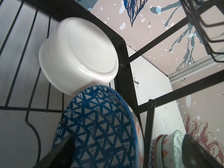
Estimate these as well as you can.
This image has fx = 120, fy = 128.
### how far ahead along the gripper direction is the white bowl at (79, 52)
8.0 centimeters.

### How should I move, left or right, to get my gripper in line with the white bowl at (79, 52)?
Left.

